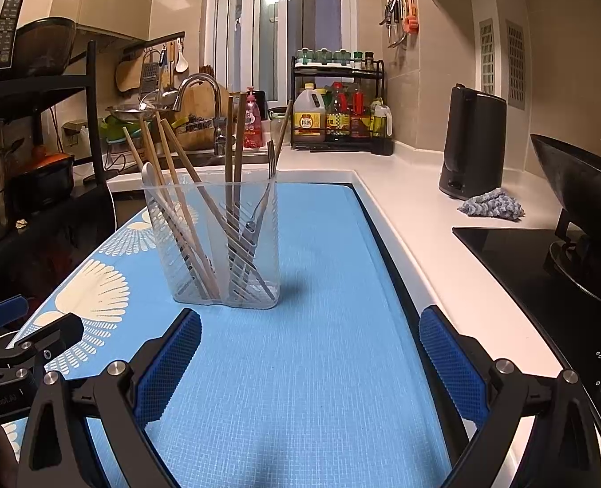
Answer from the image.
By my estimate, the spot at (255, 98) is 44 inches from the camera.
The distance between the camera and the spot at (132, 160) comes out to 43 inches.
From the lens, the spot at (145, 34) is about 36 inches away.
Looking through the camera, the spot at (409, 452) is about 6 inches away.
